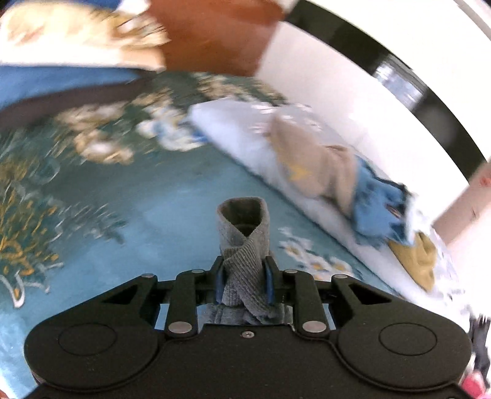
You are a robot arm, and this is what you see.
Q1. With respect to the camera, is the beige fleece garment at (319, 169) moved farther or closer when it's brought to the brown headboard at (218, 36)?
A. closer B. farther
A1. B

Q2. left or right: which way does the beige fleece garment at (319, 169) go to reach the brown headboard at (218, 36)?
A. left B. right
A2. A

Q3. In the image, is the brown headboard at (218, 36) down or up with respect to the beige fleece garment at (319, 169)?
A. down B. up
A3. B

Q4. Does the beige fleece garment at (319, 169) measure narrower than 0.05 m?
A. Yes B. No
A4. B

